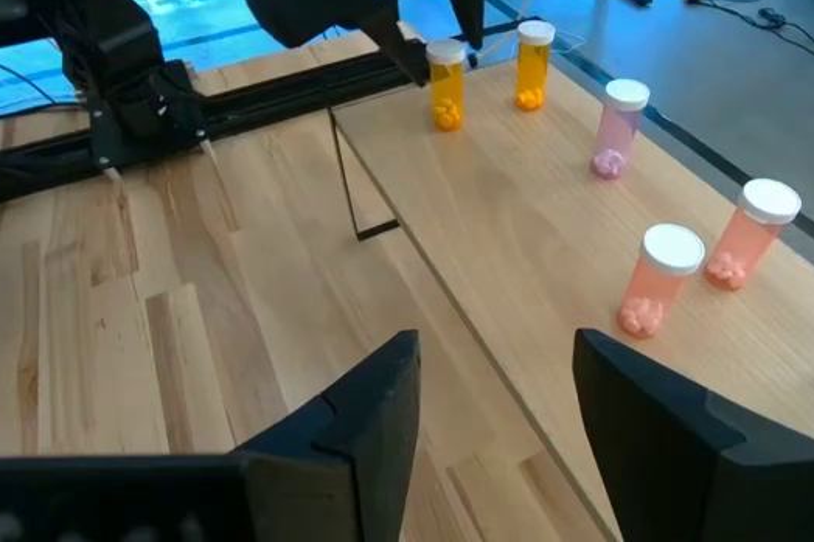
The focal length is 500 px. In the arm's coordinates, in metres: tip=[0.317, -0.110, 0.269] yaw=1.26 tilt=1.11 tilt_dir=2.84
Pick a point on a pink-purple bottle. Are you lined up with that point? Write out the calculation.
Pink-purple bottle: pixel (619, 126)
Spot straight below the gripper: below the picture
Gap right in the picture ~ 0.090 m
Gap up in the picture ~ 0.220 m
Picture right, in the arm's axes = (cos(yaw), sin(yaw)) = (cos(1.26), sin(1.26)) = (0.306, 0.952)
Picture up, in the arm's axes = (-sin(yaw), cos(yaw)) = (-0.952, 0.306)
Move = gap right * picture right + gap up * picture up = 0.090 * (0.306, 0.952) + 0.220 * (-0.952, 0.306) = (-0.182, 0.153) m
Goal = tip + move = (0.317, -0.110) + (-0.182, 0.153) = (0.135, 0.043) m
Length of the move = sqrt((-0.182)**2 + 0.153**2) = 0.238 m
Lined up (within 0.02 m)? 0.238 >= 0.02, so no
